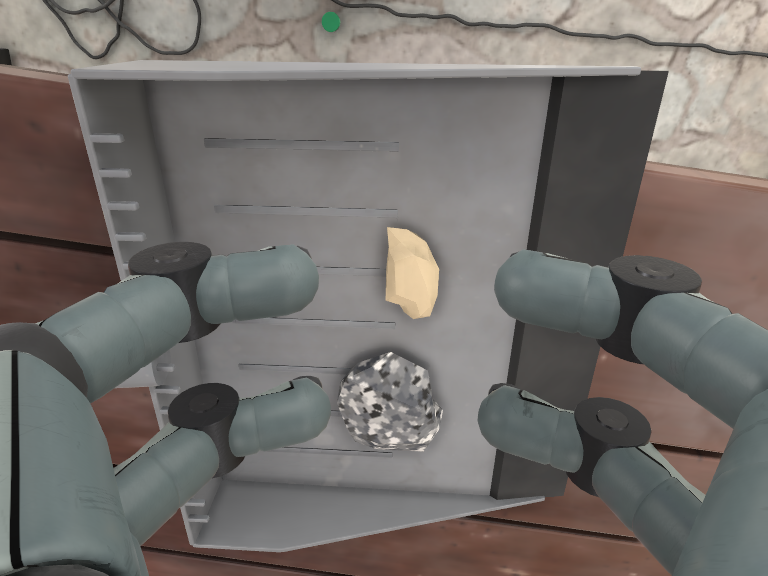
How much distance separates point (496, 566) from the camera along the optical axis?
349mm

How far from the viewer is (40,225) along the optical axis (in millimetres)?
248

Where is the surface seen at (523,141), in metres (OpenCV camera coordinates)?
(0.059, -0.061, 0.212)

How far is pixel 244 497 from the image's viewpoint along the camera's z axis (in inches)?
12.12

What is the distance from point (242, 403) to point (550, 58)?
0.934m

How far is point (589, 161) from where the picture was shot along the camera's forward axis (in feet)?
0.703

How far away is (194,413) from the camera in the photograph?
116 mm

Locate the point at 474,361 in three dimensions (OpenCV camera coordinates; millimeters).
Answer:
(47, 39, 266)

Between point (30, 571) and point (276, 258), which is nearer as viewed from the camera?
point (30, 571)

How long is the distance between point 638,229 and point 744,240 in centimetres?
4.8

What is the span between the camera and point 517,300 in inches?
4.07

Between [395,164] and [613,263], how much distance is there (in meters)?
0.136

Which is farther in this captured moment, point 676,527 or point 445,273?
point 445,273

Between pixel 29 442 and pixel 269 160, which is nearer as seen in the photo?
pixel 29 442

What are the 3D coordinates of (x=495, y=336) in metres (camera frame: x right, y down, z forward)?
(0.057, 0.025, 0.258)

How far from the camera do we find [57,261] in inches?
10.12

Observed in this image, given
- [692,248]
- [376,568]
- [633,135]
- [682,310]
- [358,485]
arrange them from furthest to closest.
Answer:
[376,568] → [358,485] → [692,248] → [633,135] → [682,310]

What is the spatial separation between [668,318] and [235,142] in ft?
0.614

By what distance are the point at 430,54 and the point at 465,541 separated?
80.3 centimetres

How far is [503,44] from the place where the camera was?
2.881 feet

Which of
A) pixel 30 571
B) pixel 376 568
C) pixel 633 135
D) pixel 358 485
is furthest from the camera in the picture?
pixel 376 568

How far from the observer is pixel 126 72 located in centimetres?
16.7

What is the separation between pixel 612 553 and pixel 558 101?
0.295 metres
